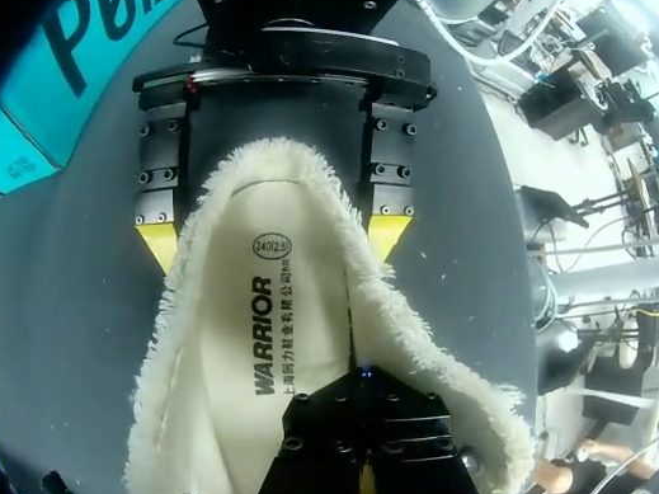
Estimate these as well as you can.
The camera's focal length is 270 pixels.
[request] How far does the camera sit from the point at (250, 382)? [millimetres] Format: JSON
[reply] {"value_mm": 97}
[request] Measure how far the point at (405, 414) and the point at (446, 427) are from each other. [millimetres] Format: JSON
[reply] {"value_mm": 14}
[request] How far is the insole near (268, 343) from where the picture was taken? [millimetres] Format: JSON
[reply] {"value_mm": 102}
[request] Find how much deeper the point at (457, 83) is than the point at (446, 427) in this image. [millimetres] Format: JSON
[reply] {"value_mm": 166}
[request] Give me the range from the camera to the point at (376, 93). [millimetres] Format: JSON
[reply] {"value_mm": 115}
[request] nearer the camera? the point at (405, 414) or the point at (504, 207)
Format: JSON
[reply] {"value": "point at (405, 414)"}
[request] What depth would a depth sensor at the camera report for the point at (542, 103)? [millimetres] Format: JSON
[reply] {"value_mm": 1094}
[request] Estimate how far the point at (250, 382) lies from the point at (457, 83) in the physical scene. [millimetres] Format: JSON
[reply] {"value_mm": 315}
